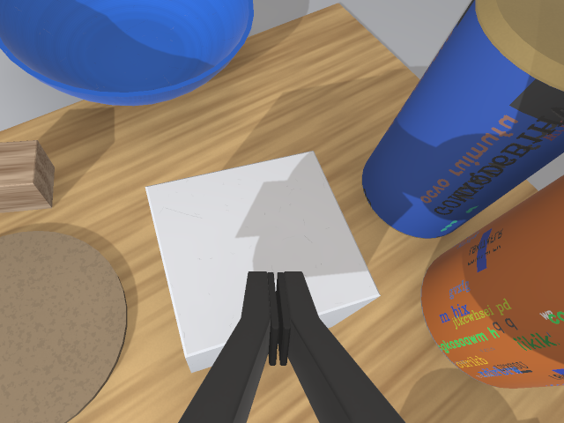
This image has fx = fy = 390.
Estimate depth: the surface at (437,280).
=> About 201mm
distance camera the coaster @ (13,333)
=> About 169mm
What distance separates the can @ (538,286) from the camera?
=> About 141mm
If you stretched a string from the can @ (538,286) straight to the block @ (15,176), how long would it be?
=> About 225mm
